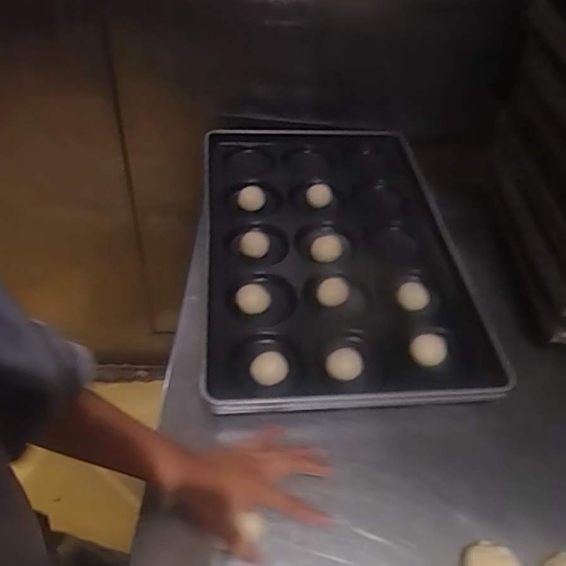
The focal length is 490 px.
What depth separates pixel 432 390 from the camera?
618 millimetres

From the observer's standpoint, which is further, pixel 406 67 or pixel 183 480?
pixel 406 67

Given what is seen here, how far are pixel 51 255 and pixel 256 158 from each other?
0.490 meters

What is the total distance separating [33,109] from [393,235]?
0.718 m

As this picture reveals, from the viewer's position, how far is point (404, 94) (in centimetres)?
124.7

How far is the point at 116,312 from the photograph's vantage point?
1.101m

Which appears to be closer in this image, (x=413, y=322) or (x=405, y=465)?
(x=405, y=465)

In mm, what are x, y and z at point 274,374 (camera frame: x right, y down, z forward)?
(-11, 119, 639)

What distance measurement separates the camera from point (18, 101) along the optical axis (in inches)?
36.92

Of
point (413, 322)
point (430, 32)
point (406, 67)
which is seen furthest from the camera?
point (406, 67)

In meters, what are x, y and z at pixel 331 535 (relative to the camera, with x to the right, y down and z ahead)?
(0.053, 0.274, 0.534)

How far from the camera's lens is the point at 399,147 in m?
1.002

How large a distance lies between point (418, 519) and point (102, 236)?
81.7 centimetres

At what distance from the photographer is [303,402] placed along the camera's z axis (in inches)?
23.57

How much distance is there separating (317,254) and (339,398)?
279 millimetres

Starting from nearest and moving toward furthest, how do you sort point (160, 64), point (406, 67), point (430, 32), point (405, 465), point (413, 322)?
point (405, 465) < point (413, 322) < point (160, 64) < point (430, 32) < point (406, 67)

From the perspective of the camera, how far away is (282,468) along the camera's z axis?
54.5 cm

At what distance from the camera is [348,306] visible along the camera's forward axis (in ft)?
2.428

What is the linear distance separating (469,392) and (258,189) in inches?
19.80

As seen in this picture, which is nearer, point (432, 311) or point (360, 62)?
point (432, 311)

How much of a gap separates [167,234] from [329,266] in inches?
16.40

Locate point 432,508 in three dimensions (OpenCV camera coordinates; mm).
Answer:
(171, 257, 563)

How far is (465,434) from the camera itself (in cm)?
64.5
